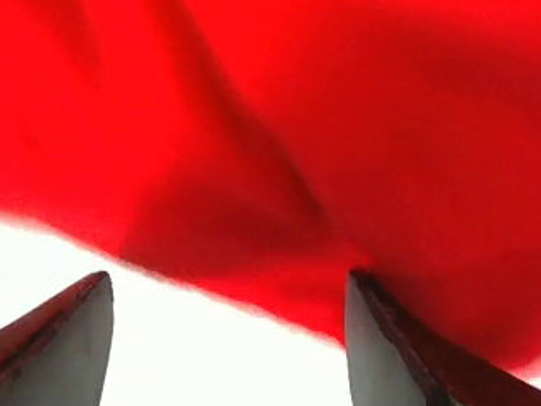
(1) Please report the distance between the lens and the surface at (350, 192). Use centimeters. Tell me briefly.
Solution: The depth is 13.6 cm.
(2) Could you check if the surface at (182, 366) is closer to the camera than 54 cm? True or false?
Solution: True.
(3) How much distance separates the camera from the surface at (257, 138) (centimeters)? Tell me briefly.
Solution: Maybe 13.8 cm.
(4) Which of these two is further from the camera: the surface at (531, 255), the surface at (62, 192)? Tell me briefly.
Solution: The surface at (62, 192), it's more distant.
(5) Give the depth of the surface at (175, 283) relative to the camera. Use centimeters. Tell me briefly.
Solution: Close to 20.6 cm.
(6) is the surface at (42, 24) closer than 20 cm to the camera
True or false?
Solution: True.
